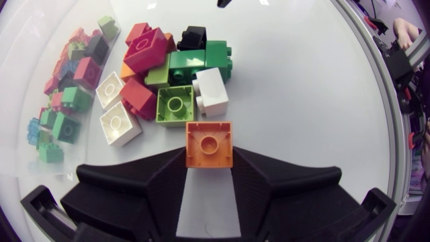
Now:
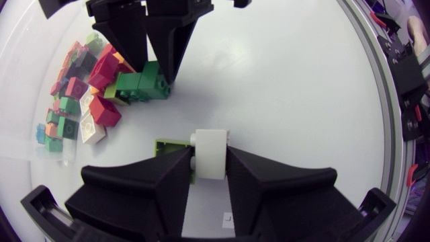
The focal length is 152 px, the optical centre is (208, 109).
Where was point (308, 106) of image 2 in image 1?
[336, 89]
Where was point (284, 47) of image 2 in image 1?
[310, 43]
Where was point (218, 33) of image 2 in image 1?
[257, 27]
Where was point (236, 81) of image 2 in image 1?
[285, 68]
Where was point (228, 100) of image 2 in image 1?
[284, 84]
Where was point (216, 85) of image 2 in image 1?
[270, 71]
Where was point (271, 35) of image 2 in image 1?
[299, 33]
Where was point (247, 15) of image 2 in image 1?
[275, 15]
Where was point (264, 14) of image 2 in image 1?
[288, 15]
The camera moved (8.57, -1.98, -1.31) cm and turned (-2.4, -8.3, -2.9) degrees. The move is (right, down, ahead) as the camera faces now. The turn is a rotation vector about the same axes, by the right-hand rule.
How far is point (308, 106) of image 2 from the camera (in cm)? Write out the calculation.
In image 1: (336, 89)
Lens distortion: too large to triangulate
Depth by eye ≈ 13.4 cm
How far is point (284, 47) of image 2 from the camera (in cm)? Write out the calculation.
In image 1: (310, 43)
Lens distortion: too large to triangulate
Depth by eye ≈ 15.7 cm
